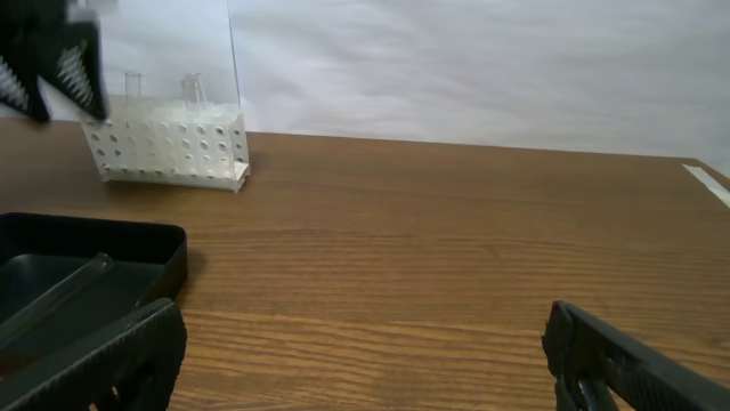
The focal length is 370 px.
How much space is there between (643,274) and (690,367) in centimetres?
10.8

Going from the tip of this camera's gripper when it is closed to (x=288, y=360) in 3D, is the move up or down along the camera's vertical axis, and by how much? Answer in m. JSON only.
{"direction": "down", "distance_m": 0.080}

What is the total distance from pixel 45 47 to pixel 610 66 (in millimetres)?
665

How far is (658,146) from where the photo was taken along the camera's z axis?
2.023ft

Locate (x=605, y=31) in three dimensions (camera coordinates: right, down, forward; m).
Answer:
(0.341, -0.250, 0.522)

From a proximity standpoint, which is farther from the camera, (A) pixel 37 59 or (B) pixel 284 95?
(B) pixel 284 95

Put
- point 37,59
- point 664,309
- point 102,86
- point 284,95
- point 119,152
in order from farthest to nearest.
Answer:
point 284,95 → point 119,152 → point 664,309 → point 102,86 → point 37,59

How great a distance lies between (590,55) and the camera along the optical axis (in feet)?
1.772

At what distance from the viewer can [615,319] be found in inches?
12.68

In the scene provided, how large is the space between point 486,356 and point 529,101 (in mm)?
440

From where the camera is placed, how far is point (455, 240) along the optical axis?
40.5 cm

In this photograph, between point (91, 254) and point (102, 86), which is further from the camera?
point (91, 254)

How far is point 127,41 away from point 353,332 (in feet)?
1.802

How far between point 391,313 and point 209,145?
0.949 ft

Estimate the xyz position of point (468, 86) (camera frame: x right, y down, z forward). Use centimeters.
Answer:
(16.1, -18.9, 57.1)

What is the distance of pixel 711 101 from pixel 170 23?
2.696ft

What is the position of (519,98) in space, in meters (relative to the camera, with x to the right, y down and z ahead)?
(0.243, -0.172, 0.578)

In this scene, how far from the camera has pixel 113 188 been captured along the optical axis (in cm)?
45.6

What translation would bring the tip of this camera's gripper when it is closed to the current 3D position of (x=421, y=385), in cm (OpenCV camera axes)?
(4.1, 9.3, 16.2)

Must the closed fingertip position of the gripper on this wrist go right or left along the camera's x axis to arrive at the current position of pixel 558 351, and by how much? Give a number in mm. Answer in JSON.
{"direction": "right", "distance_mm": 48}

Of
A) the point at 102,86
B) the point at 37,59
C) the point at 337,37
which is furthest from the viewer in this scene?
the point at 337,37

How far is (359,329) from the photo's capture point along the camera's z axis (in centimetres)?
29.9

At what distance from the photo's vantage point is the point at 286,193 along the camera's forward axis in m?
0.466

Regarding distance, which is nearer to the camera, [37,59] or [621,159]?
[37,59]

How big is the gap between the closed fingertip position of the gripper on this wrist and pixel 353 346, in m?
0.201

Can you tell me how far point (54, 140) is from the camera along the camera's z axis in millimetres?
556

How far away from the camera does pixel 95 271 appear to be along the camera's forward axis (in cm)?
33.0
